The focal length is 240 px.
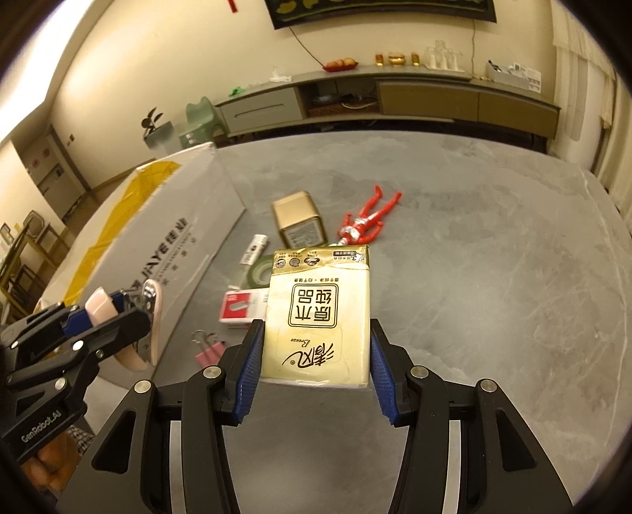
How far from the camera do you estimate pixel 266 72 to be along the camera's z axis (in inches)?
54.91

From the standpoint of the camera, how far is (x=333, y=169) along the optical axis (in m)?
0.38

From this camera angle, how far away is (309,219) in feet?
0.80

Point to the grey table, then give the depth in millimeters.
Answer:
(474, 277), 205 millimeters

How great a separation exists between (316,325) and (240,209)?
287 mm

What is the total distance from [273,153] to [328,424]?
48.2 centimetres

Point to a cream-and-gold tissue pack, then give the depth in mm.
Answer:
(318, 316), 110 mm

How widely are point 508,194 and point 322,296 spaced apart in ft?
1.09

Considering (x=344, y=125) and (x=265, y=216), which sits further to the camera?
(x=344, y=125)

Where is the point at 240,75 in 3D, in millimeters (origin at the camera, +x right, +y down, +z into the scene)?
(-564, -1461, 1438)

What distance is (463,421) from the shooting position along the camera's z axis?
0.06 meters

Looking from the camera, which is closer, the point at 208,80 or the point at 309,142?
the point at 309,142

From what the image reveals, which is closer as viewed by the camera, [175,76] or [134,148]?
[175,76]

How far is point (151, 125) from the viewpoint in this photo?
172.9cm

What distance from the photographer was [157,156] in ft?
6.25

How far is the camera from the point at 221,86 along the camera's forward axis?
153.8cm

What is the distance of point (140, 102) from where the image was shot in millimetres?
1712

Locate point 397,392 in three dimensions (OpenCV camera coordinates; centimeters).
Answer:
(2.8, 4.3, 7.0)

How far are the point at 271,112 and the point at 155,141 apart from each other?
4.190 ft
